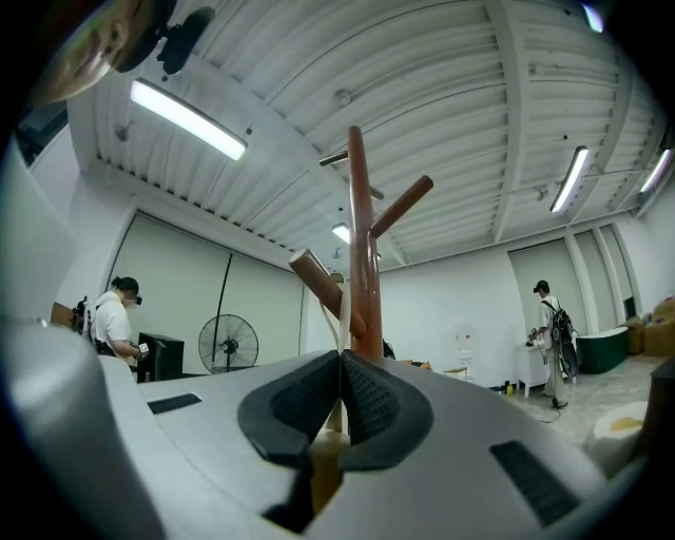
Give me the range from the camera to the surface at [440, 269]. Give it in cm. 410.3 cm.
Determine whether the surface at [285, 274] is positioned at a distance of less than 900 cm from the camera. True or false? True.
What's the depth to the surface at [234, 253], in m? 3.613 m.
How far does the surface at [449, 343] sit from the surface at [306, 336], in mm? 4231 mm.
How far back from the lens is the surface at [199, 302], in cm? 284.2 cm.
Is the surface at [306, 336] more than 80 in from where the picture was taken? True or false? True.
